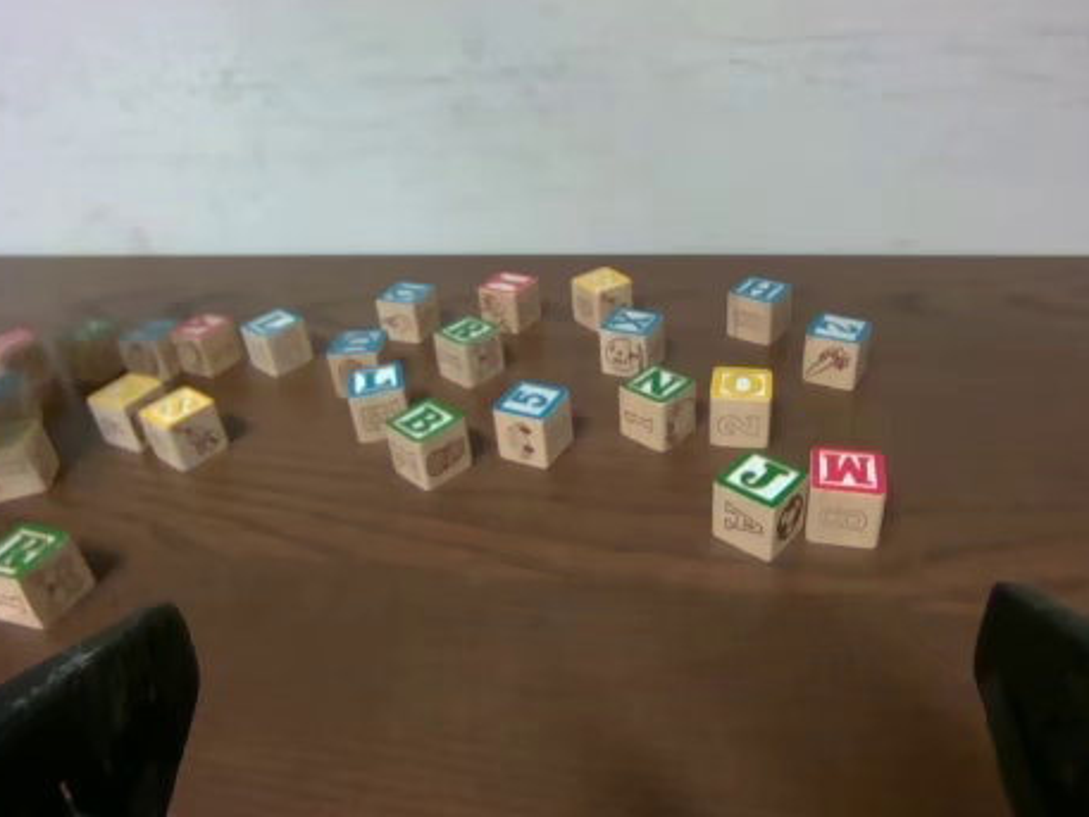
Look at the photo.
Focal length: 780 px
How wide is the small wooden cube at <758, 487>, for grasping purposes, in cm? A rough figure will do.
Answer:
The estimated width of the small wooden cube at <758, 487> is 4 cm.
Estimate how far from the lens the yellow-faced cube at <744, 384> is. I need it in cm. A rough figure will do.
Answer:
The yellow-faced cube at <744, 384> is at a depth of 39 cm.
